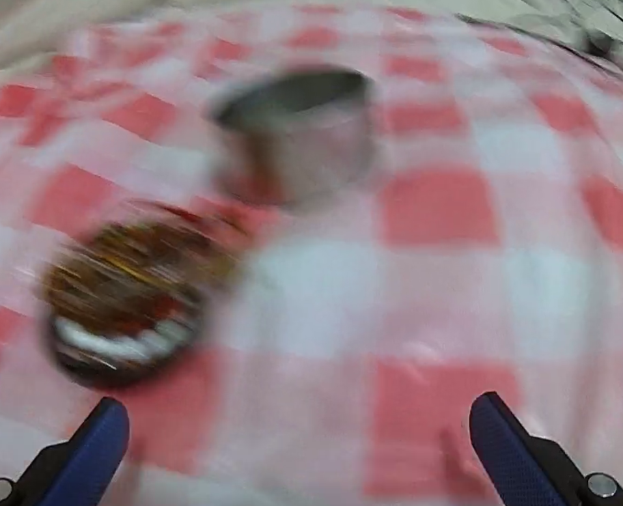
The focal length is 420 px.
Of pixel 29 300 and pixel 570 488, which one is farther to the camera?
pixel 29 300

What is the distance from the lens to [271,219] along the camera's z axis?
0.711 ft

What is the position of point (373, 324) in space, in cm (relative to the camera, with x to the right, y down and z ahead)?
(2.4, 2.7, 15.9)

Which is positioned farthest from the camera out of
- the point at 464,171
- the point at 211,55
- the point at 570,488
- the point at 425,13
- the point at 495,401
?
the point at 425,13

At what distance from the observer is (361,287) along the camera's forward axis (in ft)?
0.57

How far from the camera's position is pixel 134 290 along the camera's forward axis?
0.17m

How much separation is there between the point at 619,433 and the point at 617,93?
13.54 inches

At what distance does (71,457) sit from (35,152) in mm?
274

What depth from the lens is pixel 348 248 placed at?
188 mm

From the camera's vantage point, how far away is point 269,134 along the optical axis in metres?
0.20

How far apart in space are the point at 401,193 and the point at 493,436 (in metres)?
0.14

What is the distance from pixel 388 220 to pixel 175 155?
6.66 inches

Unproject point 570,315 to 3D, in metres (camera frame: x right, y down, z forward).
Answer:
(0.104, 0.023, 0.145)

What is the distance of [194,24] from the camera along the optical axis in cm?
51.6

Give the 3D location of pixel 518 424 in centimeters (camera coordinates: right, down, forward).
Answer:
(5.1, 4.1, 8.8)

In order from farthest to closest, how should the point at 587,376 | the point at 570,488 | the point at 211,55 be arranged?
the point at 211,55
the point at 587,376
the point at 570,488

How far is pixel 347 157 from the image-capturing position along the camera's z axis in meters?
0.22

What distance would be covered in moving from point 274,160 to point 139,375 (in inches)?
4.87

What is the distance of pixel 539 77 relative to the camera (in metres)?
0.31

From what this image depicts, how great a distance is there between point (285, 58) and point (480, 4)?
410mm

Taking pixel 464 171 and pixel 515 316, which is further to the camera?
pixel 464 171

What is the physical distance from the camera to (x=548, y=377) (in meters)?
0.13
